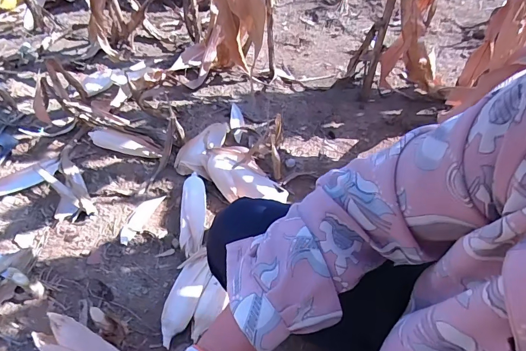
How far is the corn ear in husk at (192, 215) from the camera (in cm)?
90.6
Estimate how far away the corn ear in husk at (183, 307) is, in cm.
77.2
